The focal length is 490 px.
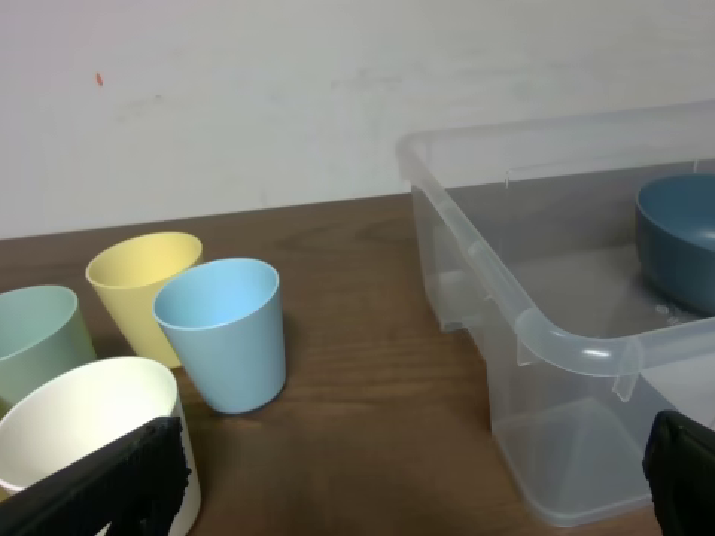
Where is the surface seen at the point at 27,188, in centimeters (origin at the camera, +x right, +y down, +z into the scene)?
(-37.1, -9.0, 58.3)

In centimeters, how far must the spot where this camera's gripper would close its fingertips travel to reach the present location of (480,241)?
14.9

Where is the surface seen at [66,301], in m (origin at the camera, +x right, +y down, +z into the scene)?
(-0.184, 0.021, 0.326)

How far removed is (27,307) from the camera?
1.093 ft

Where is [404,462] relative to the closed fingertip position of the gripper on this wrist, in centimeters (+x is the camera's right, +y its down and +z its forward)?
(2.0, 8.1, 18.9)

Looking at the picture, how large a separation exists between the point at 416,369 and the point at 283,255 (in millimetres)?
222

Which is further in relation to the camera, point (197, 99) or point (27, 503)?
point (197, 99)

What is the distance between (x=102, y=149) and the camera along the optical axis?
1.860 feet

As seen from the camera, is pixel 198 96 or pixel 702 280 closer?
pixel 702 280

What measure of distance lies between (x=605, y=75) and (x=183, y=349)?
557 millimetres

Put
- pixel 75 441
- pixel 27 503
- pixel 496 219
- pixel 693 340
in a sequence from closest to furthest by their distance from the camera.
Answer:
pixel 27 503, pixel 693 340, pixel 75 441, pixel 496 219

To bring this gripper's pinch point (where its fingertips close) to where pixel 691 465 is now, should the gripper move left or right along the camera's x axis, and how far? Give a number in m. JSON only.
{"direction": "right", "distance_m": 0.044}

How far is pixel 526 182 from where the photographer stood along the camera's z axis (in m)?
0.40

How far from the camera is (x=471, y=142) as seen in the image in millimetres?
380

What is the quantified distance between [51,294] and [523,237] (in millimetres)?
364

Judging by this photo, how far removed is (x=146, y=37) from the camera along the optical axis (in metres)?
0.51

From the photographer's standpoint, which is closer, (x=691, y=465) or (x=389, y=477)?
(x=691, y=465)

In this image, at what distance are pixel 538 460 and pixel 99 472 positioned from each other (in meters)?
0.20

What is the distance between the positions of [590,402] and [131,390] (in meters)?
0.23

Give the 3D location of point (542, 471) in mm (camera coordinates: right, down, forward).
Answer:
(88, 97, 221)

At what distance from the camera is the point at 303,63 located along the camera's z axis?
53.3 cm

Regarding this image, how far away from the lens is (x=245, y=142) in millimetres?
573

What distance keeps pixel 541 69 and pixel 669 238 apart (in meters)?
0.30

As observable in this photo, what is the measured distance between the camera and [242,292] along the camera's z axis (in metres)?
0.34

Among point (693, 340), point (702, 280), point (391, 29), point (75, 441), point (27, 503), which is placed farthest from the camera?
point (391, 29)

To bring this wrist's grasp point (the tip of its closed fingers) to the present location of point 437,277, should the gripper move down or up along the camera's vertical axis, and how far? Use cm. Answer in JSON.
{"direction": "up", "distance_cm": 2.7}

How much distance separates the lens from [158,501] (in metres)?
0.09
